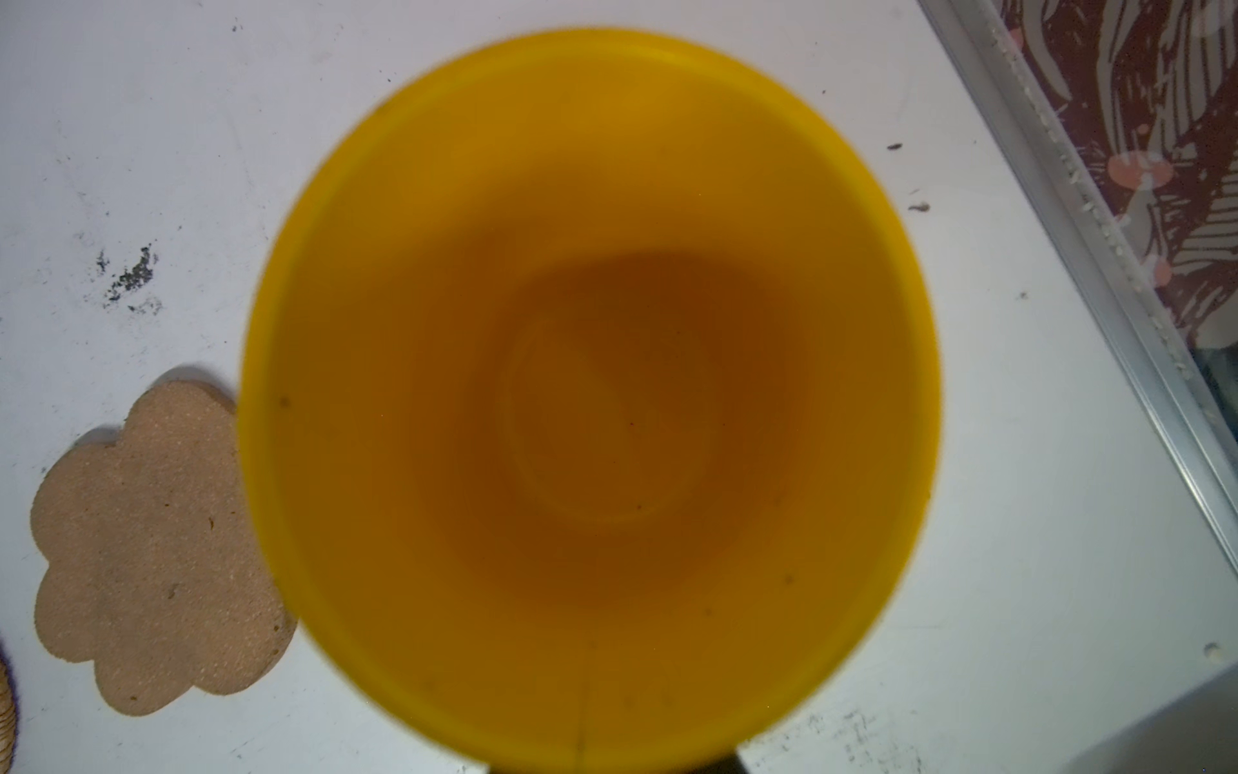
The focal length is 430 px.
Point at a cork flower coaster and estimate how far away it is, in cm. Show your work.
Location: (157, 603)
Endpoints: (112, 444), (184, 692)
Size in the image = √((184 - 112)² + (692 - 444)²) = 258 px
Physical size ≈ 10.0 cm
Depth = focal length · physical size / size in the image = 430 · 10.0 / 258 = 16.7 cm
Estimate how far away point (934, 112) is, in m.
0.17
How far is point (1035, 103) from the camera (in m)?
0.21
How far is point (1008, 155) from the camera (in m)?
0.17
